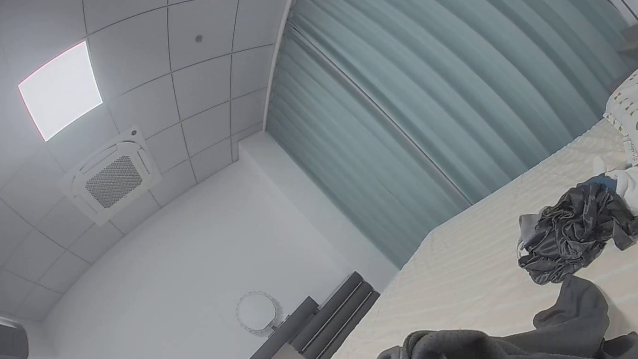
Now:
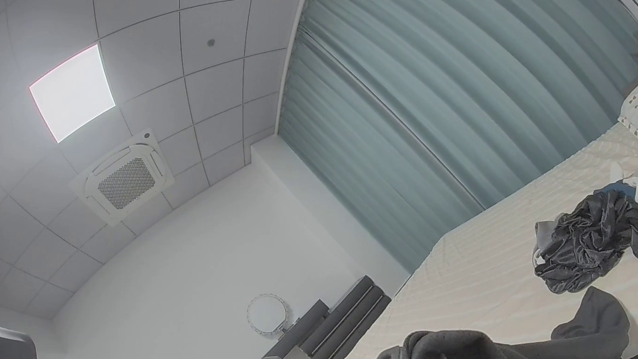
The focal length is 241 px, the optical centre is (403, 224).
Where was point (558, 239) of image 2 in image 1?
[541, 231]
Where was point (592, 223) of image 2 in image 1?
[574, 215]
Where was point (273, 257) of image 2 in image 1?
[261, 255]
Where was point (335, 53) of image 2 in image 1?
[323, 49]
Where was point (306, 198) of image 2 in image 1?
[294, 195]
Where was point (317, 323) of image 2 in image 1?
[306, 320]
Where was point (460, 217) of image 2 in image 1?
[448, 213]
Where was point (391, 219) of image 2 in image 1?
[380, 215]
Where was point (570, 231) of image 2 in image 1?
[553, 224]
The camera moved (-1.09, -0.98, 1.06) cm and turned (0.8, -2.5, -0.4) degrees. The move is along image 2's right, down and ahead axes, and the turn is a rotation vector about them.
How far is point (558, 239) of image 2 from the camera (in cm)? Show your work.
Same point in image 1: (541, 231)
Lens distortion: too large to triangulate
Estimated depth ≈ 56.0 cm
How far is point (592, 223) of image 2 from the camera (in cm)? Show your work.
Same point in image 1: (574, 215)
Lens distortion: too large to triangulate
Estimated depth ≈ 49.4 cm
